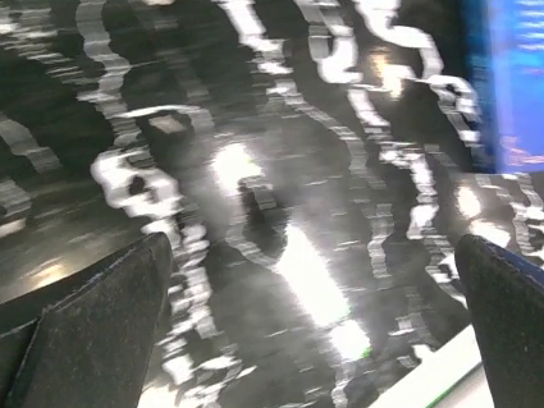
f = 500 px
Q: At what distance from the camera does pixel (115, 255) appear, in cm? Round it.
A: ~13 centimeters.
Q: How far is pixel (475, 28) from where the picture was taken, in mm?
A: ~277 millimeters.
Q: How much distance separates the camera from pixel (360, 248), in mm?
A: ~288 millimeters.
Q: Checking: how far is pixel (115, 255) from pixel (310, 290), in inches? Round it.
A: ~7 inches.
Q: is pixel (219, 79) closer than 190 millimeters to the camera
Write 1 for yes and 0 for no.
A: 0
